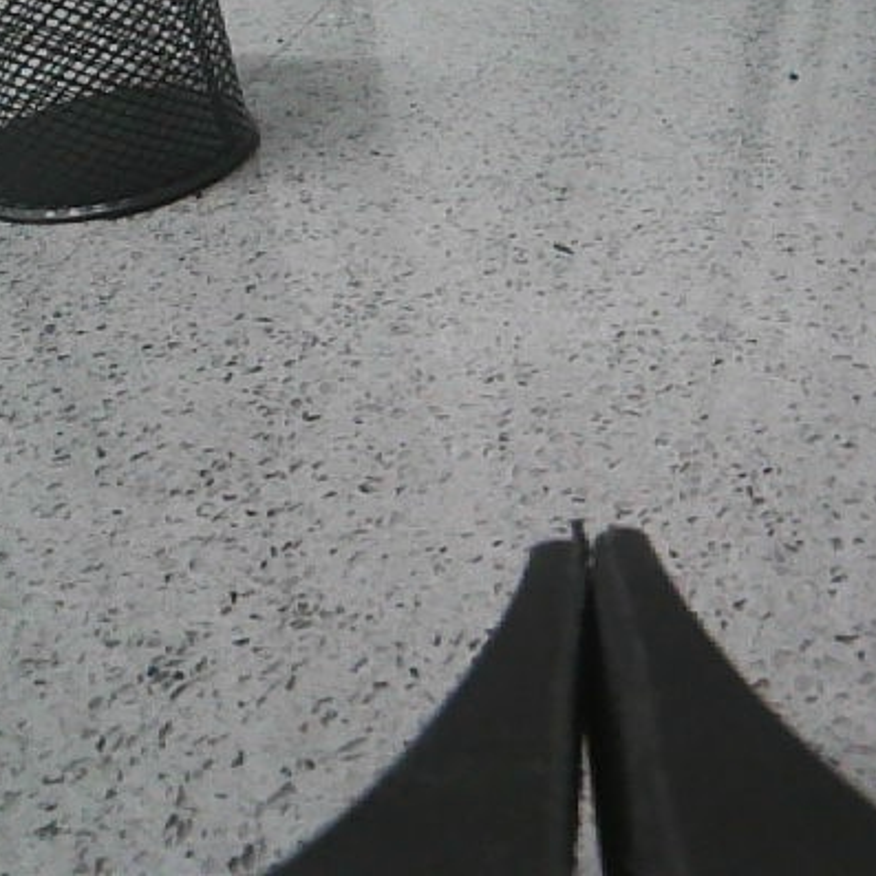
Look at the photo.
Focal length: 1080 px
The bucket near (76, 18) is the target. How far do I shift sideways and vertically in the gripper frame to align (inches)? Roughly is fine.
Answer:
Left: 5in, up: 2in.
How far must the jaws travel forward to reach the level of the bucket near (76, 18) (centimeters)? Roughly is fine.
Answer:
17cm.
